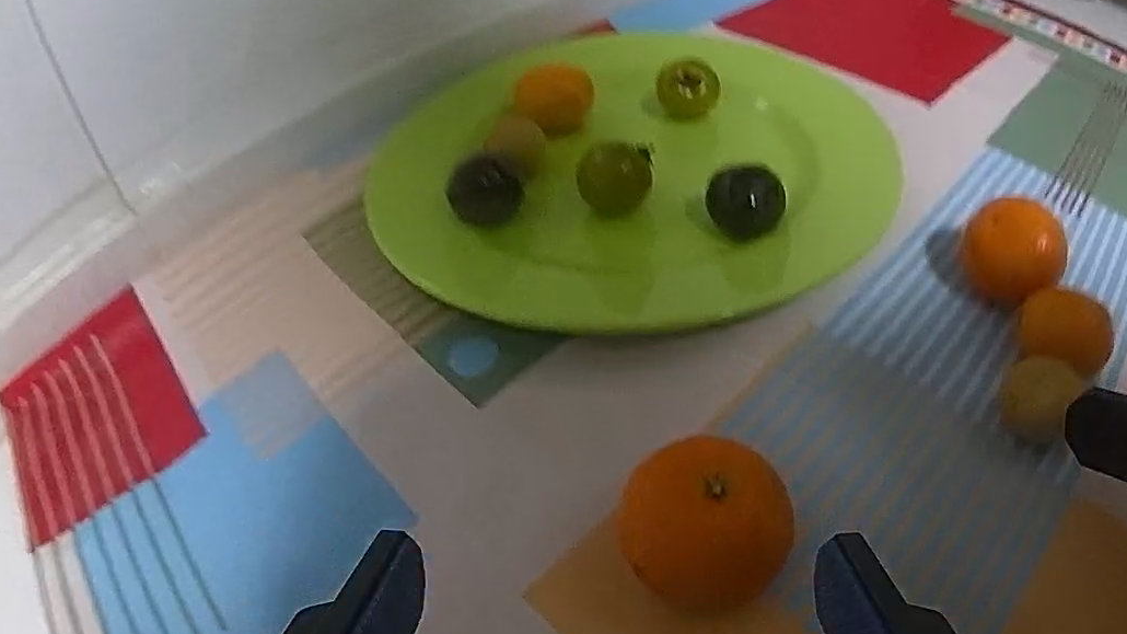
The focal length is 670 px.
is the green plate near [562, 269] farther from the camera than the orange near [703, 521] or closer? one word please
farther
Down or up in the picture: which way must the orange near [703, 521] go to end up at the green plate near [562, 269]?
up
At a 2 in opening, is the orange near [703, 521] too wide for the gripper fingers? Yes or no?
no
